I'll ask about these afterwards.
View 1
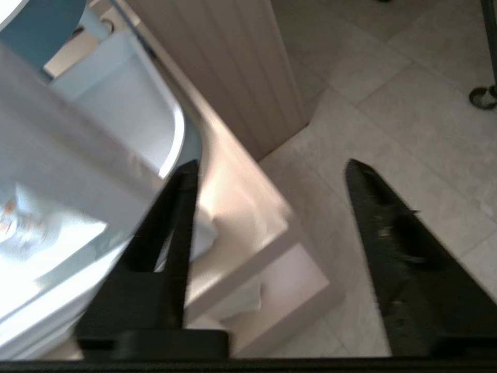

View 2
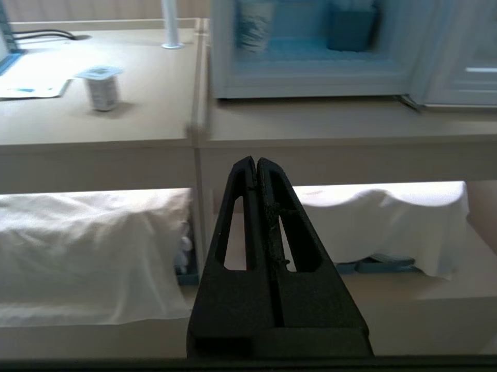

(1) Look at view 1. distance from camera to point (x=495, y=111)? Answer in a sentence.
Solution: Point (x=495, y=111) sits about 4 feet away.
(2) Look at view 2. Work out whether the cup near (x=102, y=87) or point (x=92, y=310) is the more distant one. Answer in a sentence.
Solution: I'd go with point (x=92, y=310).
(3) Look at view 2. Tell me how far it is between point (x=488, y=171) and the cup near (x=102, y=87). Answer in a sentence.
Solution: It's about 2 feet.
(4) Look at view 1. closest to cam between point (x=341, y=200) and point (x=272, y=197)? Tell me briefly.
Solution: Should be point (x=272, y=197).
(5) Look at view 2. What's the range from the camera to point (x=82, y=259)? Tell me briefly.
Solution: Roughly 3 feet from the viewpoint.
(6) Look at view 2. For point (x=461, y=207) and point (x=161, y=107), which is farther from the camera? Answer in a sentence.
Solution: Point (x=461, y=207) lies farther out.
